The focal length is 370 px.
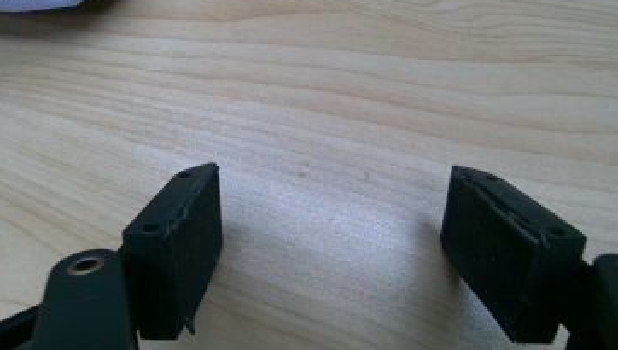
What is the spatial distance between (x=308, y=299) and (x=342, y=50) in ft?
0.308

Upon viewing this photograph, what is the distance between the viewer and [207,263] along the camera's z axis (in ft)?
0.265

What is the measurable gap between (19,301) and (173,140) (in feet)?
0.199

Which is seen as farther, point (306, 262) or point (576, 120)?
point (576, 120)

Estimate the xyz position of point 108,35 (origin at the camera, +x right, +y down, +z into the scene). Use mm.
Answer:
(-80, -56, 145)

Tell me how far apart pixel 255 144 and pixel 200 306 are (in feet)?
0.172

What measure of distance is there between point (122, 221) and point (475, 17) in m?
0.153

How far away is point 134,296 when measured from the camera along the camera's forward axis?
0.065 meters

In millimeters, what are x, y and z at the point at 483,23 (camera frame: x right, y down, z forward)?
(71, -62, 153)

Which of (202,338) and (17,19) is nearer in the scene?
(202,338)

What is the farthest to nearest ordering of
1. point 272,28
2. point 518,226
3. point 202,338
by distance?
point 272,28, point 202,338, point 518,226

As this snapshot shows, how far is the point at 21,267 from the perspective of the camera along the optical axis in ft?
0.328

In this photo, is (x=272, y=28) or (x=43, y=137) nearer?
(x=43, y=137)

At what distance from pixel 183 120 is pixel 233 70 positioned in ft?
0.089

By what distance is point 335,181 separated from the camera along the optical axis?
0.115 m

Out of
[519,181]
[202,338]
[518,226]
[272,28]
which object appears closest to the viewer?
[518,226]

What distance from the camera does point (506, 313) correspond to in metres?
0.069

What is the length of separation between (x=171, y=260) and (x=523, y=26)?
16.1 cm

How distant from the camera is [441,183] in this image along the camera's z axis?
11.6 centimetres

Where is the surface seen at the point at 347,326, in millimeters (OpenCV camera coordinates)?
(10, 39, 94)

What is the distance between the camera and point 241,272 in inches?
3.97

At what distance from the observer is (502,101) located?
13.2 cm

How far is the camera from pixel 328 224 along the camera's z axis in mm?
108
